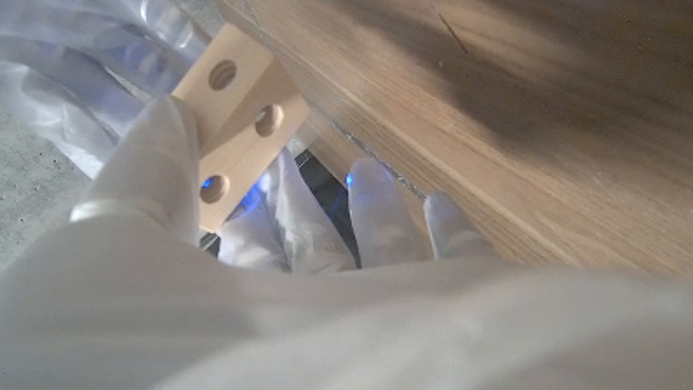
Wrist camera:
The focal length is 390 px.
Along the viewing direction, how far away is point (2, 201), in inches? Number only.
25.3
What's the distance from my viewpoint to point (338, 23), in inches? Number only.
11.9
Tell me the distance from the viewpoint to point (18, 91). I need it in inches. Number only.
7.2
